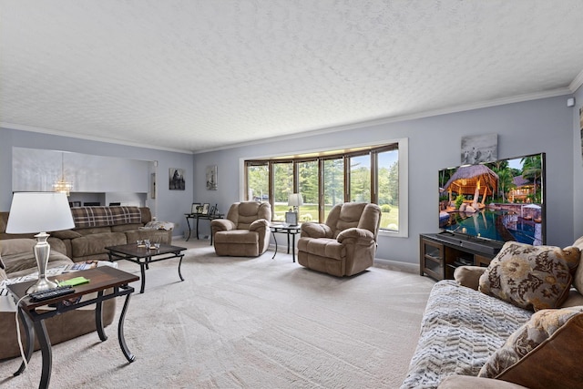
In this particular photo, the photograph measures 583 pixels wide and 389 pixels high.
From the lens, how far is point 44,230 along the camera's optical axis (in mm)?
1629

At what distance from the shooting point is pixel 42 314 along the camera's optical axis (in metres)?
1.57

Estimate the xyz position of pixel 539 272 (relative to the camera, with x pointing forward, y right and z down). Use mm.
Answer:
(1715, 1512, 477)

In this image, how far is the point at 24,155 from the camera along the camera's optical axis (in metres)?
5.01

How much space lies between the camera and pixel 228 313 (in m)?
2.72

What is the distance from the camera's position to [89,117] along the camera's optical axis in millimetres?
4434

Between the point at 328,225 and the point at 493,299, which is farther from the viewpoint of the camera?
the point at 328,225

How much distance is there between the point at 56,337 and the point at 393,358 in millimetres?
2557

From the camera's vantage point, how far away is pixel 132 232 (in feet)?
17.6

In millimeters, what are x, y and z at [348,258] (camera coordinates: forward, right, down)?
(3807, 770, 862)

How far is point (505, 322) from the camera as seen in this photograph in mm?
1545

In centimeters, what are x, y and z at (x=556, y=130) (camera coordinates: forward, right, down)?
(328, 308, -74)

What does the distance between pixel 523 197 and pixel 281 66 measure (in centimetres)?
261

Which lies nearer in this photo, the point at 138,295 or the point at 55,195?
the point at 55,195

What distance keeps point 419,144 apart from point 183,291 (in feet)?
12.7

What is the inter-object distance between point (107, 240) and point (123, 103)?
2.47 metres

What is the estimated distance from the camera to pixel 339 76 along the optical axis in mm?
2955

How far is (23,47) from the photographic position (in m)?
2.32

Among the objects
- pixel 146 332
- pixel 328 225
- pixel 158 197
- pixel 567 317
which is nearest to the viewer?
pixel 567 317

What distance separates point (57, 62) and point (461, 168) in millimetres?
4407

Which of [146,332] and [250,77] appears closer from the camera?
[146,332]

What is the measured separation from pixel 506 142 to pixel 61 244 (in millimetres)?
6382

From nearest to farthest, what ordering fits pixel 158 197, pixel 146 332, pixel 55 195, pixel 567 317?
pixel 567 317 → pixel 55 195 → pixel 146 332 → pixel 158 197
